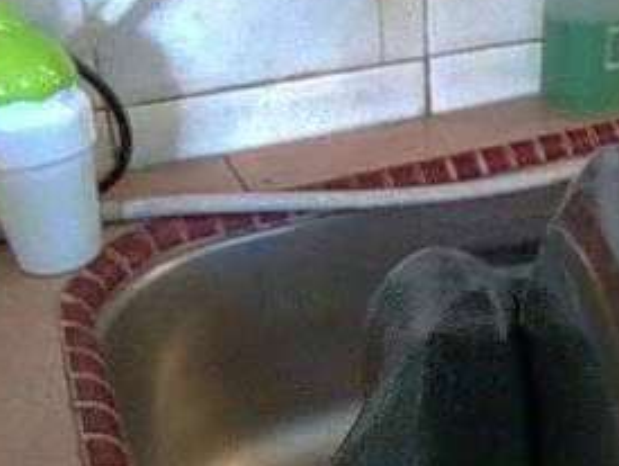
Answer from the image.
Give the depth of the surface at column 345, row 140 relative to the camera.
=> about 549 mm
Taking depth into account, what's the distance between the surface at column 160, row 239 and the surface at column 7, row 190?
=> about 79 mm
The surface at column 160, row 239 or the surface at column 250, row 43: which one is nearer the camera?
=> the surface at column 160, row 239
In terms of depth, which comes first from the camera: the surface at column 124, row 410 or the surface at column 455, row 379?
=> the surface at column 455, row 379
